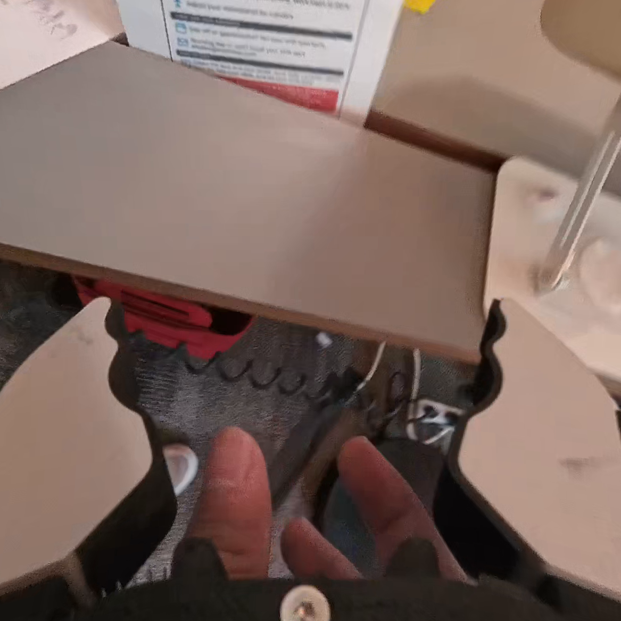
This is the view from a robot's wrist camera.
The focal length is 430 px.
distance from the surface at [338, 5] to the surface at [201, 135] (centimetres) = 11.7
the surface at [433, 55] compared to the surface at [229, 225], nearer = surface at [229, 225]
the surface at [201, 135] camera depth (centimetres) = 29.4
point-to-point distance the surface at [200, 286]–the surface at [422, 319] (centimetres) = 15.8
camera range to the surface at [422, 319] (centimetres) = 31.4
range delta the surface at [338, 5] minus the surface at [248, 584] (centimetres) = 21.2
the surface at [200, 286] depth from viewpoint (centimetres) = 27.0
